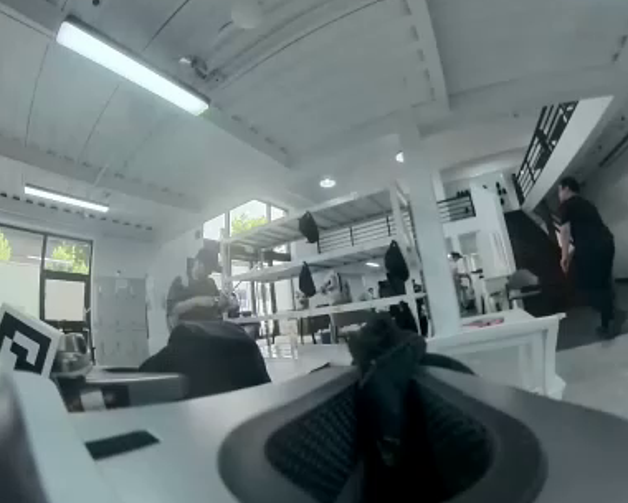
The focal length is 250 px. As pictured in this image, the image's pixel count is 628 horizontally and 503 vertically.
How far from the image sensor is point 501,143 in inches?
224.67

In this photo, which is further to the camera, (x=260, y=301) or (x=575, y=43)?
(x=260, y=301)

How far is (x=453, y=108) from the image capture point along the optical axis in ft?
6.36

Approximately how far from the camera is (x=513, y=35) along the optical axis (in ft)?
3.77

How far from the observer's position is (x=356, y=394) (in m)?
0.10

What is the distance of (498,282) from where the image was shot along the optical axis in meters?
3.02

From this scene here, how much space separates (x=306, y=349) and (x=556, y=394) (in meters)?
2.18

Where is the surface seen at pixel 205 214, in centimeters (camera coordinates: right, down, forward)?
(-175.6, -57.5, 408.1)

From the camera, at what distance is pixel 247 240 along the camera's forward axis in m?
2.74

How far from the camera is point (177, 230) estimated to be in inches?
186.71

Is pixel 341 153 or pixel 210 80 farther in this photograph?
pixel 341 153

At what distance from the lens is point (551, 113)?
2.82m

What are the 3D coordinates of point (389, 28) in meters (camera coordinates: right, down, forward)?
(0.426, -1.630, 1.382)

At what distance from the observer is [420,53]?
61.10 inches

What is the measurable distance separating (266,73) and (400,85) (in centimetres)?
118.2

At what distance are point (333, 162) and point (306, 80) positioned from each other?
1038 millimetres

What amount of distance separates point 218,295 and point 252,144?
1.50 metres

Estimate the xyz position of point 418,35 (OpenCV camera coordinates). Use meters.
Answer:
(0.636, -1.572, 1.323)

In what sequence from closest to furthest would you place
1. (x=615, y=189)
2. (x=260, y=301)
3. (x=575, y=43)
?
(x=575, y=43)
(x=615, y=189)
(x=260, y=301)

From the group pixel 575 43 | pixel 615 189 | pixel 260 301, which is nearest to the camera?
pixel 575 43

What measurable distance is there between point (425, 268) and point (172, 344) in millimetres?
1988

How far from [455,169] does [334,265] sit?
689.6 cm

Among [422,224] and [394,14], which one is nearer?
[394,14]
